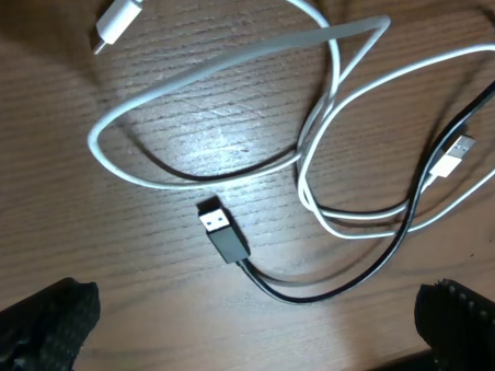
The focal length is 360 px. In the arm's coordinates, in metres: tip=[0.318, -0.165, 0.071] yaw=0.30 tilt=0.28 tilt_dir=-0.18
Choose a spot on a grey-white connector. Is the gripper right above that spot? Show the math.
Grey-white connector: at (124, 9)
Where the gripper would land: (214, 152)
Gap right in the picture ≈ -0.027 m
Gap up in the picture ≈ 0.062 m
Picture right, in the arm's axes = (cos(yaw), sin(yaw)) = (cos(0.30), sin(0.30)) = (0.955, 0.296)
Picture up, in the arm's axes = (-sin(yaw), cos(yaw)) = (-0.296, 0.955)
Move = gap right × picture right + gap up × picture up = -0.027 × (0.955, 0.296) + 0.062 × (-0.296, 0.955) = (-0.044, 0.051) m
Target = tip + move = (0.318, -0.165) + (-0.044, 0.051) = (0.274, -0.114) m
Distance to move = √((-0.044)² + 0.051²) = 0.067 m
Lined up (within 0.02 m)? 0.067 ≥ 0.02, so no
